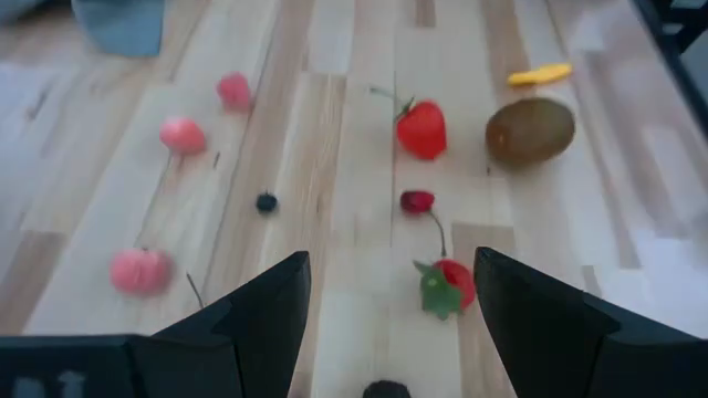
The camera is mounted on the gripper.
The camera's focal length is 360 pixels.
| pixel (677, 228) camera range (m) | 0.271 |
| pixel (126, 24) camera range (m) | 0.342 |
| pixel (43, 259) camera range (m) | 0.236 |
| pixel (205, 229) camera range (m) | 0.253 |
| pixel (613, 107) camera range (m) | 0.332 |
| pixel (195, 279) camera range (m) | 0.235 |
